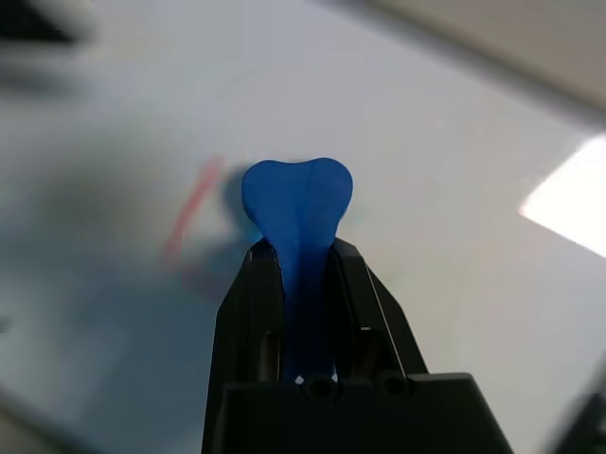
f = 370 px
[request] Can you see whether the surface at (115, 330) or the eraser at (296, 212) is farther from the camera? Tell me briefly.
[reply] The surface at (115, 330), I'd say.
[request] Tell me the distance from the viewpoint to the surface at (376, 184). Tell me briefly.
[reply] About 16.7 cm from the camera.
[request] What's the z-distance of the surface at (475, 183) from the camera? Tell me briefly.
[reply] Roughly 16.8 cm.
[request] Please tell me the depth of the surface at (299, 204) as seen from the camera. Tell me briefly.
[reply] Somewhere near 12.9 cm.
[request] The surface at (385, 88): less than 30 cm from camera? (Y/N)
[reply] Y
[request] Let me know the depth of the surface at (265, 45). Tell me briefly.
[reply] About 17.1 cm.
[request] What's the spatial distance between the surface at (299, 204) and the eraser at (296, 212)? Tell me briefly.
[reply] Just about 0.3 cm.
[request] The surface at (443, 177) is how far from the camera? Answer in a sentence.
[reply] It's 16.8 cm away.
